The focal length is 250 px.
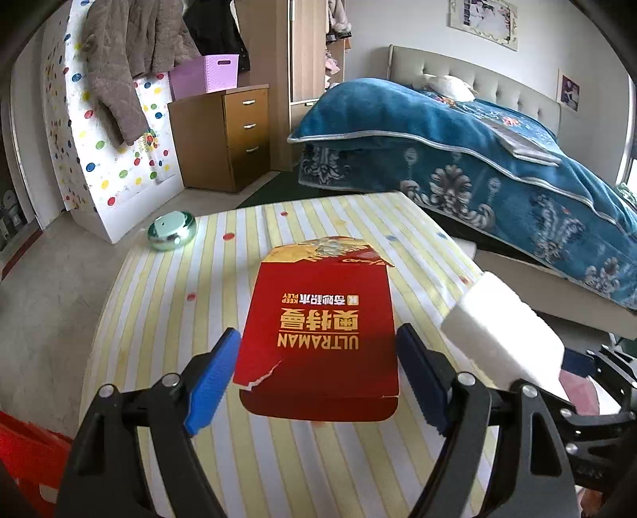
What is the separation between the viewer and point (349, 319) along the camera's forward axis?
0.115 metres

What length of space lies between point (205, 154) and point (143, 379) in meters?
1.303

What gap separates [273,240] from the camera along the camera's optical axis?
0.271m

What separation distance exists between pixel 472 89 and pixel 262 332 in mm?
2213

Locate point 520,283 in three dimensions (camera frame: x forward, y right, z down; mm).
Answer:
(499, 549, 39)

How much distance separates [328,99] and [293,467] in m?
0.498

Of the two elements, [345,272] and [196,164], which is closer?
[345,272]

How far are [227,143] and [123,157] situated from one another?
563 millimetres

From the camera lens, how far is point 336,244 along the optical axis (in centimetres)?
16.9

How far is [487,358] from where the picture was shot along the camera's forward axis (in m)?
0.117

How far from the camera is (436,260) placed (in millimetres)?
253

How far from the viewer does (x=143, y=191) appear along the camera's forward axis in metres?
1.041

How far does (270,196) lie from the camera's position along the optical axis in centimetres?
121.0

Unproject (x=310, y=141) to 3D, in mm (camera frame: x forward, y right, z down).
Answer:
(397, -13, -227)

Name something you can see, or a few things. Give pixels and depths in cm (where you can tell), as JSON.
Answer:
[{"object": "block", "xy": [502, 327]}, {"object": "wooden drawer cabinet", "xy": [227, 140], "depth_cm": 103.3}, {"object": "flattened red Ultraman box", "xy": [323, 319], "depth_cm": 11.5}, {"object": "blue cover", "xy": [478, 159], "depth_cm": 34.8}, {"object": "striped table", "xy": [167, 319], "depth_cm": 18.8}, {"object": "round green tin", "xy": [172, 232], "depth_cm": 25.0}]

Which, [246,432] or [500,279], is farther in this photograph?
[500,279]

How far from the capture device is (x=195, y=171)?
4.028ft

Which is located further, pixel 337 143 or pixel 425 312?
pixel 337 143
